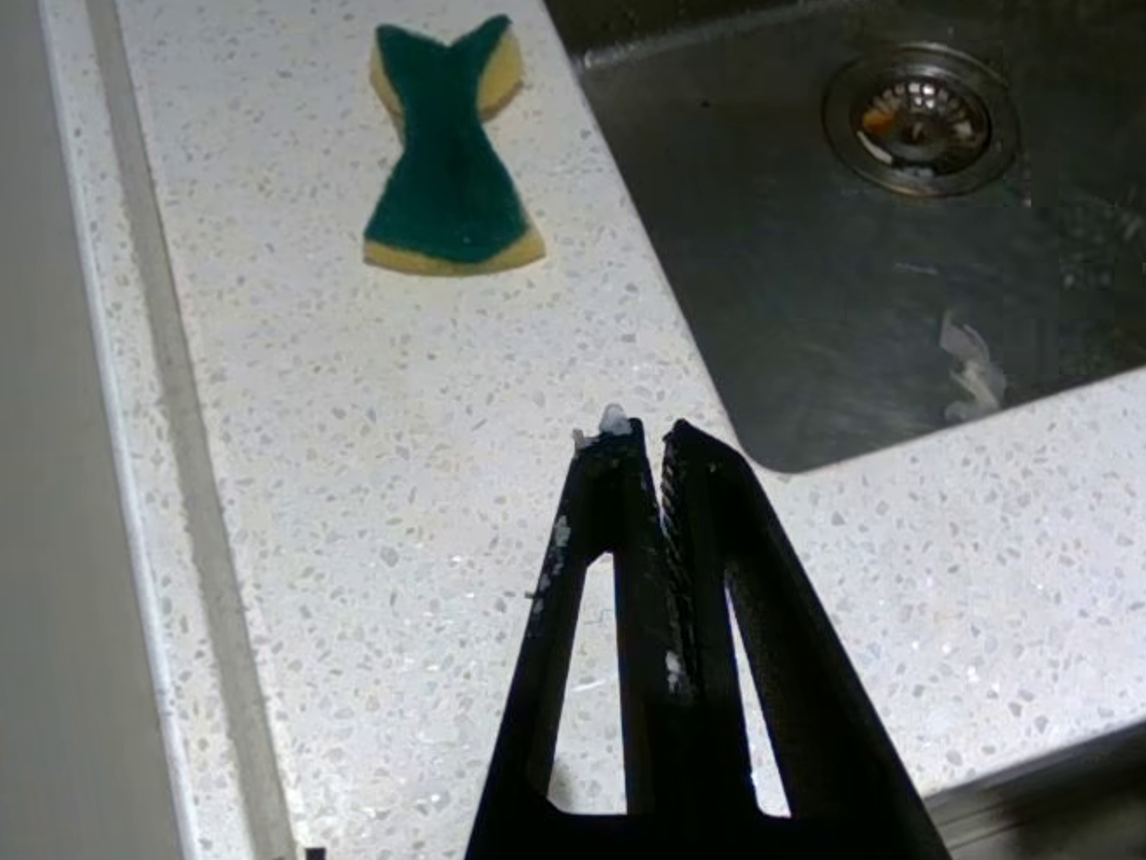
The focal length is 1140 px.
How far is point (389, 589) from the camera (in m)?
0.314
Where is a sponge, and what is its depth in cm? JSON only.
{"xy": [453, 227], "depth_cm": 36.1}
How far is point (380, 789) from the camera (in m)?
0.288
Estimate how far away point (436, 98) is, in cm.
37.8
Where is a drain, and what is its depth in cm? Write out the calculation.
Pixel: (916, 110)
Endpoints: (824, 120), (1016, 120)
Size in the image = 1016 - 824 = 192 px
Actual size: about 11.1 cm
Depth = focal length * actual size / size in the image = 1140 * 11.1 / 192 = 65.9 cm
